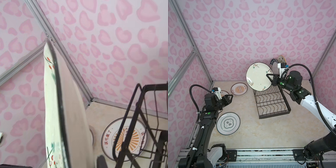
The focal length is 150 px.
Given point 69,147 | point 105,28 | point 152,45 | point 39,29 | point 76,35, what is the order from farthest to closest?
point 39,29 → point 76,35 → point 105,28 → point 152,45 → point 69,147

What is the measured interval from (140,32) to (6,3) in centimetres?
55.7

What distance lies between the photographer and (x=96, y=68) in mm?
701

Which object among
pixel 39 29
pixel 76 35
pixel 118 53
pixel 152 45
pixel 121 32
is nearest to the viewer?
pixel 152 45

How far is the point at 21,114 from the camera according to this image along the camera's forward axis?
0.69m

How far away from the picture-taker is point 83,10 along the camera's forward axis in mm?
527

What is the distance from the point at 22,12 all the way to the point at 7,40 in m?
0.14

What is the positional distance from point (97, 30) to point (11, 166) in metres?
0.47

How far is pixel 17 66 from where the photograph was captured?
24.82 inches

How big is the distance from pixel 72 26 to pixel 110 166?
20.75 inches

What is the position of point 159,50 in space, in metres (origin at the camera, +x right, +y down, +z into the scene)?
(0.226, -0.093, 0.434)

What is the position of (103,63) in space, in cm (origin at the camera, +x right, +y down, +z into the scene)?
(8.8, -8.3, 64.1)

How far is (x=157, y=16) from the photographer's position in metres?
0.38

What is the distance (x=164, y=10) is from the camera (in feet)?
1.18

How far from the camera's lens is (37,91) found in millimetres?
730

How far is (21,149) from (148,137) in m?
0.57

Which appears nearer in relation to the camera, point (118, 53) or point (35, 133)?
point (118, 53)

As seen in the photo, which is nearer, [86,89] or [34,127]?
[34,127]

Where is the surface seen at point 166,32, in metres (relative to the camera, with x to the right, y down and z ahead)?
(0.222, -0.129, 0.390)

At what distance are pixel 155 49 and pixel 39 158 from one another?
714 millimetres

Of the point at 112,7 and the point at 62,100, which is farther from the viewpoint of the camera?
the point at 112,7

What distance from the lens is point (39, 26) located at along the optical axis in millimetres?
710

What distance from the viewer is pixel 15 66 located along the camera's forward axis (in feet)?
2.04
